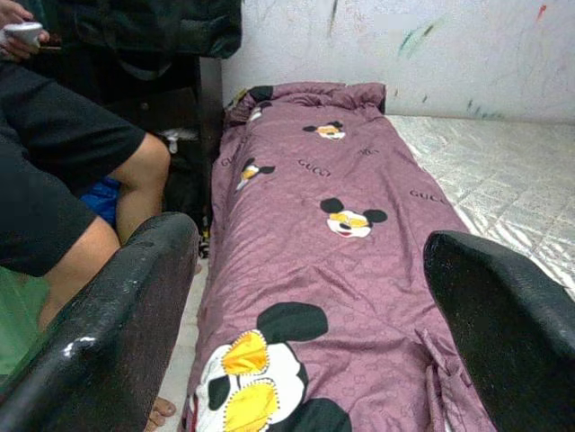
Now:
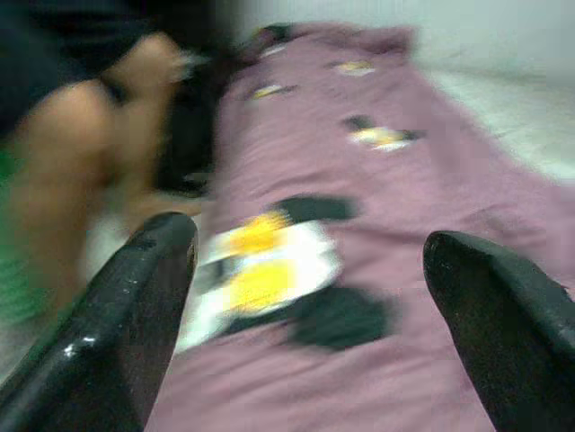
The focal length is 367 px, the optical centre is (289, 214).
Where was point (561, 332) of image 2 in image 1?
on the gripper
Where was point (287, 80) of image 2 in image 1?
[268, 158]
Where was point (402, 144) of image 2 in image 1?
[369, 228]
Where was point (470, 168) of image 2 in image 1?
hidden
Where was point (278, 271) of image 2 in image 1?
[257, 397]
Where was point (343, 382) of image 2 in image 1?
out of view
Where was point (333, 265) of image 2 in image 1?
[300, 389]
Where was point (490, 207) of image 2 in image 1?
hidden
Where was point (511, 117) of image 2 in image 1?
[476, 168]
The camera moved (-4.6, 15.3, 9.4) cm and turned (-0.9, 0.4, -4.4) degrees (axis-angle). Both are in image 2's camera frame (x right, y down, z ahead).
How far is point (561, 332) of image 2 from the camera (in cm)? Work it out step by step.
In image 1: it moves with the camera, so can't triangulate
Depth by eye ≈ 5.6 cm
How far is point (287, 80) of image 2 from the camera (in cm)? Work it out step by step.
In image 1: (268, 158)
Lens distortion: small
With the camera's turn undone = (268, 158) rotated by (0.9, -0.4, 4.4) degrees = (270, 151)
Parallax in y = 151 − 80 = 71 px
Pixels from centre = 151 − 214 = -63 px
Depth = (focal length × move down − pixels from centre × move ahead) ÷ parallax = (367 × 15.3 − (-63) × 9.4) ÷ 71 = (5615.1 − (-592.2)) ÷ 71 = 6207.3 ÷ 71 = 87.4 cm
